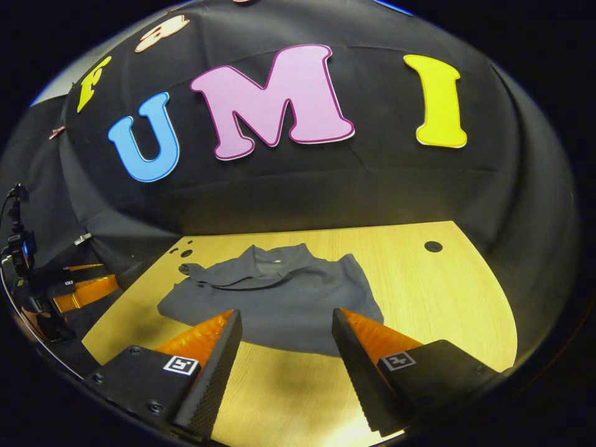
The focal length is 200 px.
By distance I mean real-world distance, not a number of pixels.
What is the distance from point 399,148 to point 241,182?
45.1 centimetres

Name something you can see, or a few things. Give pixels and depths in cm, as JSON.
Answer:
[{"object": "table", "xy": [440, 298], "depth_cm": 32.5}, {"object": "shirt", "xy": [279, 298], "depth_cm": 43.0}]

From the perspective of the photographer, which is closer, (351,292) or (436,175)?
(351,292)

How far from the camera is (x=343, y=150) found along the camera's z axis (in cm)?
47.0

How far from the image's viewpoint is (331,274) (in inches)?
17.52

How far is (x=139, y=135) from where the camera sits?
0.39 m

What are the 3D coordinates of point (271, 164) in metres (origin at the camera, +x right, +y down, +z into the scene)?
(-0.068, -0.181, 0.509)

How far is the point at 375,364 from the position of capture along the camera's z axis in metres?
0.07

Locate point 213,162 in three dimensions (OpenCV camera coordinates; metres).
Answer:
(-0.230, -0.194, 0.491)

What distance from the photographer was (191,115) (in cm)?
37.9

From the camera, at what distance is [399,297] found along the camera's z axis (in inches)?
14.45

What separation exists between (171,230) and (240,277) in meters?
0.45

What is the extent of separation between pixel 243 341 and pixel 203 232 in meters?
0.55

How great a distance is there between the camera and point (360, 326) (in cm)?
11.2

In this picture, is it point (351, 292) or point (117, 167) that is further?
point (117, 167)

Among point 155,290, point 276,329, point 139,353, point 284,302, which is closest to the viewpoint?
point 139,353

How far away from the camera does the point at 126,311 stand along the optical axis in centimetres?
40.1

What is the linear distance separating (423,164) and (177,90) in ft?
2.28
